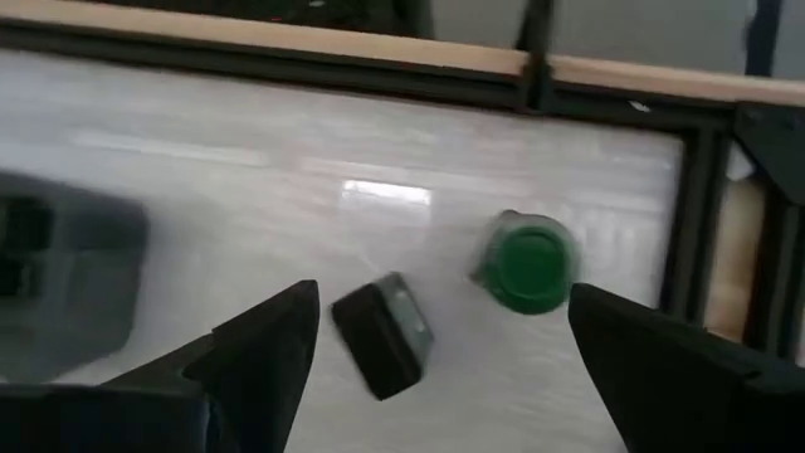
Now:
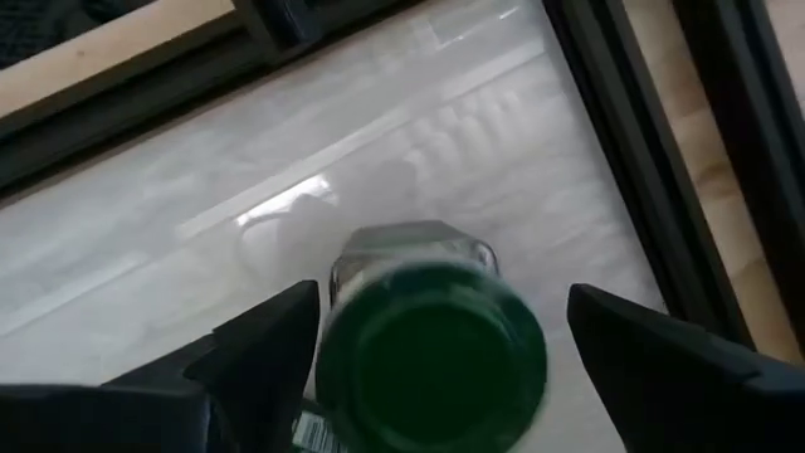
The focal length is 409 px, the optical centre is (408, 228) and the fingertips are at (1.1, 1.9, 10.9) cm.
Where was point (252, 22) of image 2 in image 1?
[522, 85]
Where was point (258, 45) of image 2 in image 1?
[515, 97]
